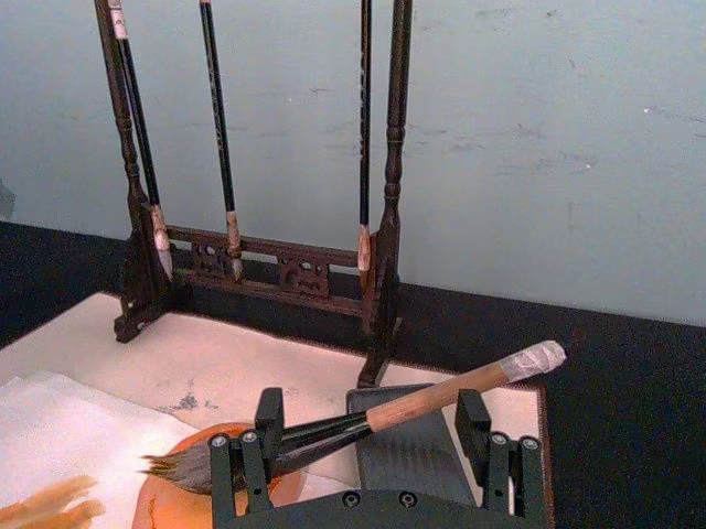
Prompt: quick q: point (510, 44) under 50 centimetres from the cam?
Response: yes

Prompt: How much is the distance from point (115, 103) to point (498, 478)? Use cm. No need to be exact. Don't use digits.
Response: forty centimetres

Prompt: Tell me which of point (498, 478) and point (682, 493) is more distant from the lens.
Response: point (682, 493)

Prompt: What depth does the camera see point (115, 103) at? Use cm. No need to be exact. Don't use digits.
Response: thirty-seven centimetres

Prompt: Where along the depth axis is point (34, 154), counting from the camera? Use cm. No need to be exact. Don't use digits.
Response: sixty-seven centimetres

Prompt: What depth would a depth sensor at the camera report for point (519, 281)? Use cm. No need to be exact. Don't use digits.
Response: forty-nine centimetres

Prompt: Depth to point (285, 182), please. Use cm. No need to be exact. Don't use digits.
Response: fifty-four centimetres

